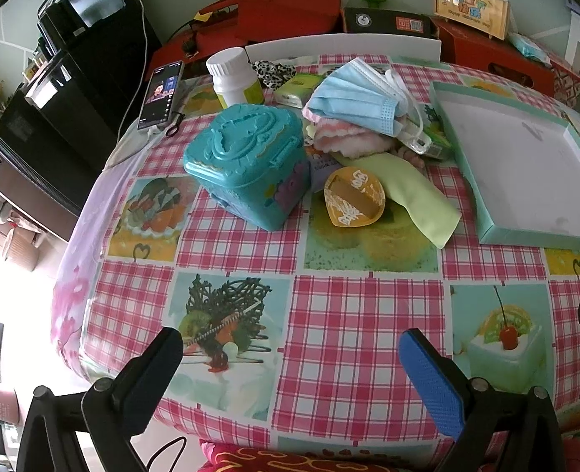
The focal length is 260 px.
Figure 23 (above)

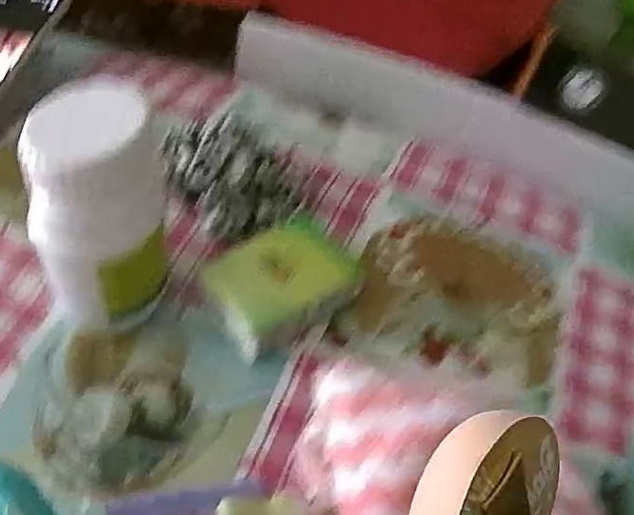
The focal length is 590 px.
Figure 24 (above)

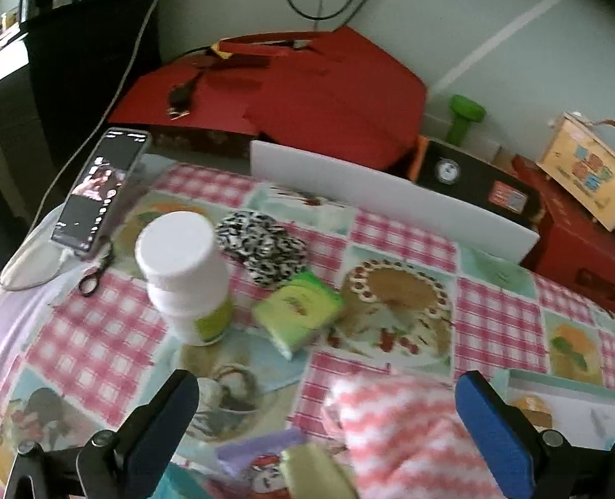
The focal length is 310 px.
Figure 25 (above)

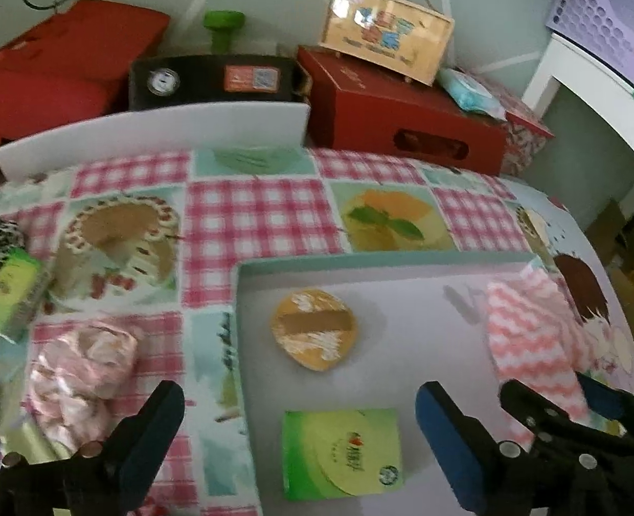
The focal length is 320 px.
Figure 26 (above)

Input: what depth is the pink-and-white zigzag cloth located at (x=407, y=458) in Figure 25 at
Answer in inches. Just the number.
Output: 6
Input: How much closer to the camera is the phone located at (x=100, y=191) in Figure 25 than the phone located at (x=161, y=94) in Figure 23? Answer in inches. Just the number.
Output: 4
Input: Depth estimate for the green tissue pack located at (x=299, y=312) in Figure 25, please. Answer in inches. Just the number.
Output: 9
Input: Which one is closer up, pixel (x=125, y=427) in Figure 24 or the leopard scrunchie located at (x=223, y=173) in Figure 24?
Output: pixel (x=125, y=427) in Figure 24
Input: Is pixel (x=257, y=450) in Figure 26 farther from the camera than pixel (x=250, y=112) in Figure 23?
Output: no
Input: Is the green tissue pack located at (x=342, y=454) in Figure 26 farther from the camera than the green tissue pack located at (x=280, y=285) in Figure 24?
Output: no
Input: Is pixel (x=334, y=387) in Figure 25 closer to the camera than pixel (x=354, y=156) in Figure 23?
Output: yes
